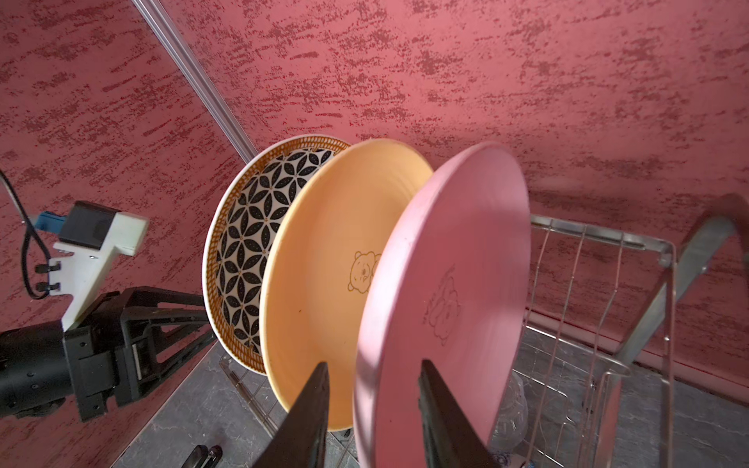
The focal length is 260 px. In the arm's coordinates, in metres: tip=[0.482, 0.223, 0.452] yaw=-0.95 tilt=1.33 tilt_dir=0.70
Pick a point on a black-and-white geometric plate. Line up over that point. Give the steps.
Black-and-white geometric plate: pixel (261, 194)
Going straight down, the gripper lands at: (366, 377)
Gap right in the picture ≈ -0.088 m
Gap up in the picture ≈ 0.143 m
Picture right, in the arm's axes = (cos(yaw), sin(yaw)) = (cos(-0.95), sin(-0.95)) = (0.582, -0.813)
Picture up, in the arm's axes = (-sin(yaw), cos(yaw)) = (0.813, 0.582)
Move = gap right * picture right + gap up * picture up = -0.088 * (0.582, -0.813) + 0.143 * (0.813, 0.582) = (0.065, 0.155) m
Goal = tip + move = (0.482, 0.223) + (0.065, 0.155) = (0.547, 0.378) m
Length of the move = sqrt(0.065^2 + 0.155^2) = 0.168 m
Already lined up (within 0.02 m)? 0.168 >= 0.02, so no
